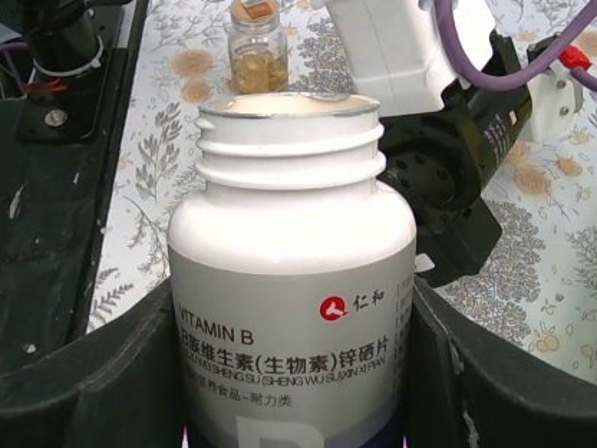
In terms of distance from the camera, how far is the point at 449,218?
0.322 metres

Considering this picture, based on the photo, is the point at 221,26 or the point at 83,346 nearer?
the point at 83,346

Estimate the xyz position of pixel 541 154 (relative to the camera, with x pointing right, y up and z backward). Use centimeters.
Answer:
(21.0, 6.0, -48.1)

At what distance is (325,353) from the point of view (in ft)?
0.325

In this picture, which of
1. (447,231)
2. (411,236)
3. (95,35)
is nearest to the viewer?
(411,236)

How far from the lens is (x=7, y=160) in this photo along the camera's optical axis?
1.590 feet

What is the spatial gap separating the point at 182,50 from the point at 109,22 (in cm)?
9.0

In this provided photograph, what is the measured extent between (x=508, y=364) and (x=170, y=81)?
1.638 feet

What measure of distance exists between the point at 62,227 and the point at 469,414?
423mm

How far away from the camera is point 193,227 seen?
10.2cm

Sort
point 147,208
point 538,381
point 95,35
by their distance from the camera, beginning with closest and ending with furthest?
1. point 538,381
2. point 147,208
3. point 95,35

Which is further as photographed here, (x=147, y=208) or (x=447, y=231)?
(x=147, y=208)

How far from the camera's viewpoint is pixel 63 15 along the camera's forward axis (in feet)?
1.527

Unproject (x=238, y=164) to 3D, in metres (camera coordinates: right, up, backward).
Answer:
(-0.010, 0.010, -0.096)

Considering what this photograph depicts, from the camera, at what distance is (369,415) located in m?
0.108

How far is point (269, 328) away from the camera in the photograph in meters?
0.097

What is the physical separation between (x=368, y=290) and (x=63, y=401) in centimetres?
5.1

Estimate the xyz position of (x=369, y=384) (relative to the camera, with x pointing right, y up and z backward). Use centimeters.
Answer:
(1.3, -3.0, -10.6)

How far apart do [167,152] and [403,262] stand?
409mm

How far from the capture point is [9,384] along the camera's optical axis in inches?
3.11

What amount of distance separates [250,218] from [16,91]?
1.719 feet

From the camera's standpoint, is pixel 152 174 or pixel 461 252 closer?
pixel 461 252

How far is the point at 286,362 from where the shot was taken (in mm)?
99
